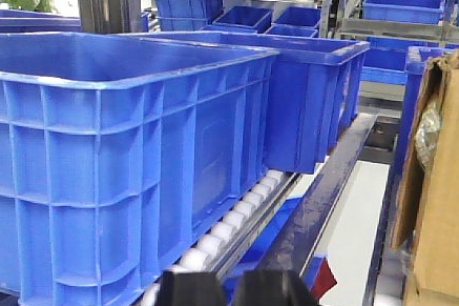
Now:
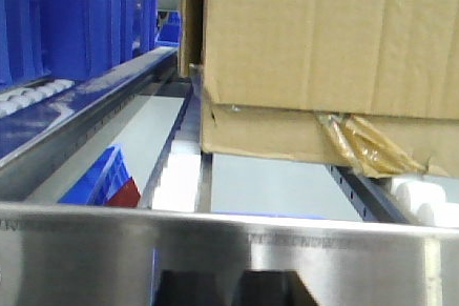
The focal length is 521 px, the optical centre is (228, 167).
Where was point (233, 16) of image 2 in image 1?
[449, 221]
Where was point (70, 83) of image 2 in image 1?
[280, 176]
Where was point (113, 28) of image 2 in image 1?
[323, 129]
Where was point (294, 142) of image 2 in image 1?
out of view
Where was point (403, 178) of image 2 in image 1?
out of view
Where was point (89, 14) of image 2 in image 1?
[304, 120]
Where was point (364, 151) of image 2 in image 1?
out of view
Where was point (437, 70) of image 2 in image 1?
out of view
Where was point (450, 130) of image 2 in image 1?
out of view
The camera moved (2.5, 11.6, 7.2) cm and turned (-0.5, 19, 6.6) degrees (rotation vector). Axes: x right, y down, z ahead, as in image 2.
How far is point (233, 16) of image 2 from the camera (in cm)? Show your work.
Match in image 1: (449, 221)
Lens distortion: small
Corrected for the turn = (449, 221) rotated by (0.5, -19, -6.6) degrees = (269, 198)
Shift in y = 198 - 16 = 182 px
Pixels from centre = 198 - 167 = 31 px
Depth = (focal length * move down - pixels from centre * move ahead) / shift = (521 * 11.6 - 31 * 7.2) / 182 = (6043.6 - 223.2) / 182 = 5820.4 / 182 = 32.0 cm
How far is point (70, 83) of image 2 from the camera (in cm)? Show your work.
Match in image 1: (280, 176)
Lens distortion: small
Corrected for the turn = (280, 176) rotated by (0.5, -19, -6.6) degrees = (106, 176)
Shift in y = 176 - 83 = 93 px
Pixels from centre = 176 - 167 = 9 px
Depth = (focal length * move down - pixels from centre * move ahead) / shift = (521 * 11.6 - 9 * 7.2) / 93 = (6043.6 - 64.8) / 93 = 5978.8 / 93 = 64.3 cm
